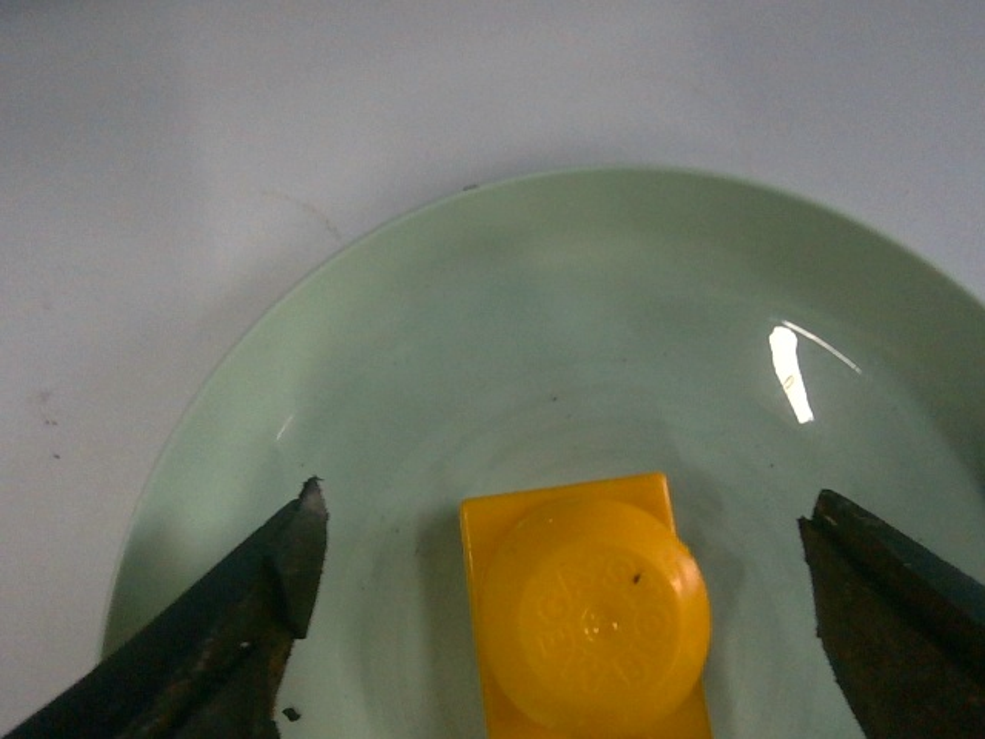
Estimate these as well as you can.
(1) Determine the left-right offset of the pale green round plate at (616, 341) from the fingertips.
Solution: right by 1.5 centimetres
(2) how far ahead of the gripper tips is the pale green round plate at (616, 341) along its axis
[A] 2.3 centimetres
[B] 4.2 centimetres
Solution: B
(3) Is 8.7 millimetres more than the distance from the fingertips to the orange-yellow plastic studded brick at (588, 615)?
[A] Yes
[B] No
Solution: B
